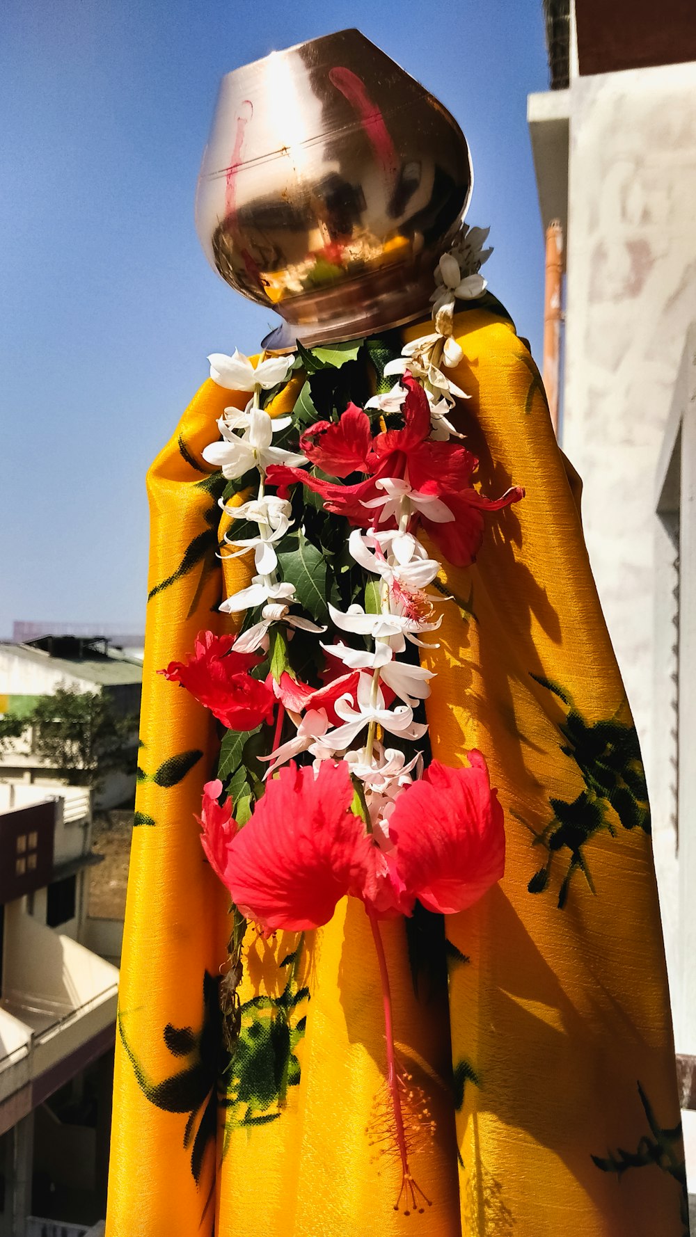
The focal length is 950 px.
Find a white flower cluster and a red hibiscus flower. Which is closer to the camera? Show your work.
White flower cluster: at (367, 547), depth ≈ 34.0 cm
Red hibiscus flower: at (349, 860), depth ≈ 29.4 cm
Depths: 29.4 < 34.0
Closer to the camera: red hibiscus flower
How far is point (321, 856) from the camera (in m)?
0.293
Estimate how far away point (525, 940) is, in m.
0.351
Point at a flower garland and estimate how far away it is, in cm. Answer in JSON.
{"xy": [369, 611], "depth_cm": 35.2}
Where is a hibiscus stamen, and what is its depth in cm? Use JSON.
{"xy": [395, 1084], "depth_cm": 33.2}
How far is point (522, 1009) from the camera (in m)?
0.347
